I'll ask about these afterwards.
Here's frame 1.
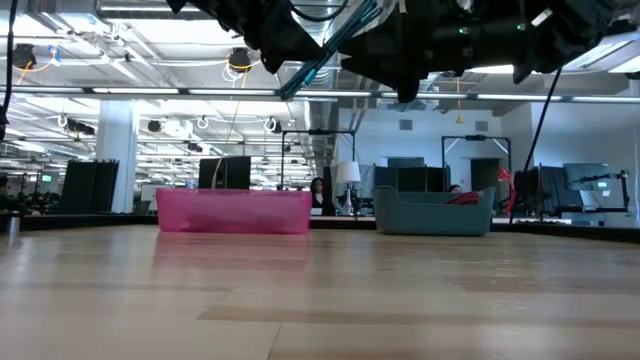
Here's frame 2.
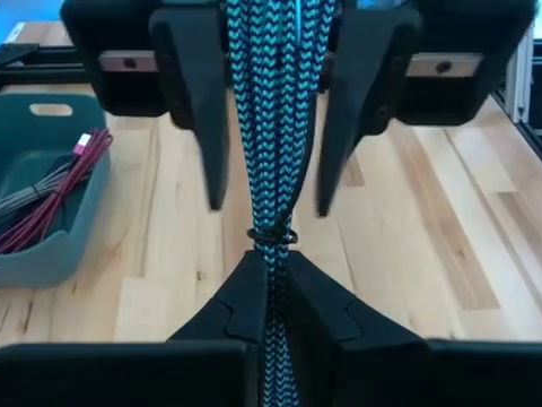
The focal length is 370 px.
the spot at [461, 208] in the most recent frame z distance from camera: 42 cm.
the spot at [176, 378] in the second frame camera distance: 4 cm.
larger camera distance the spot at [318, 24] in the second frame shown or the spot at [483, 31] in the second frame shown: The spot at [483, 31] in the second frame shown.
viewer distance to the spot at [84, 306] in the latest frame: 32 cm.
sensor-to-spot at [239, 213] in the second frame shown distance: 40 cm.
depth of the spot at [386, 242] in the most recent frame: 39 cm.
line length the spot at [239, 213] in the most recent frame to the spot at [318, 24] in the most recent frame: 32 cm.
